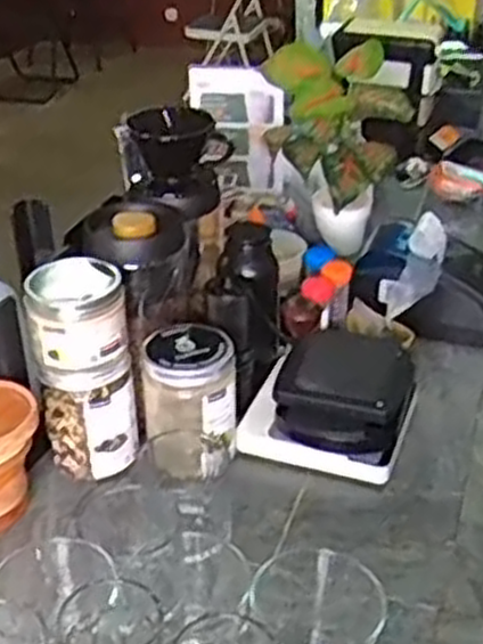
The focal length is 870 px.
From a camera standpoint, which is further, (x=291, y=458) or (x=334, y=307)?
(x=334, y=307)

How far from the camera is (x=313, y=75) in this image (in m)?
1.150

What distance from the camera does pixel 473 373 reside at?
3.419 feet

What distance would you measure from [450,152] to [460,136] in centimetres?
4.9

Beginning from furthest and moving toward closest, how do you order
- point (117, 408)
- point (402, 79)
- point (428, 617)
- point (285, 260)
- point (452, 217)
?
point (402, 79) → point (452, 217) → point (285, 260) → point (117, 408) → point (428, 617)

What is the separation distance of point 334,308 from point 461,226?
389 mm

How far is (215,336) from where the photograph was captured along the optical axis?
2.824 ft

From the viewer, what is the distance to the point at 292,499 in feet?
2.813

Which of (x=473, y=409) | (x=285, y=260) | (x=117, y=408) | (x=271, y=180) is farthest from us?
(x=271, y=180)

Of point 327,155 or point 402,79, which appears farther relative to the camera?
point 402,79

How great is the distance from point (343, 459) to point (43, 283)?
0.348 meters

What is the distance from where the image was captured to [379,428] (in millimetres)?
858

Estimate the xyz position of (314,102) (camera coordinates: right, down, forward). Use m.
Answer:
(0.096, -0.287, 1.149)

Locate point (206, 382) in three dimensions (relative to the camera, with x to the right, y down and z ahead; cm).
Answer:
(-3.3, 5.7, 82.3)

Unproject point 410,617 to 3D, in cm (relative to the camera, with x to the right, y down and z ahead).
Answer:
(14.2, 24.7, 72.6)

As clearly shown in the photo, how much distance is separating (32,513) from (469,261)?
63.5 centimetres

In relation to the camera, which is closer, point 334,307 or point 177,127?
point 177,127

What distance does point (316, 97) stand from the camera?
115.0cm

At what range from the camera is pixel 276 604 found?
27.83 inches

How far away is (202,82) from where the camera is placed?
4.793ft

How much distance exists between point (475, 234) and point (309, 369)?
1.761ft

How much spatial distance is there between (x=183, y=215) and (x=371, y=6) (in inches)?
66.36

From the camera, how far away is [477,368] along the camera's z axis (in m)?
1.052
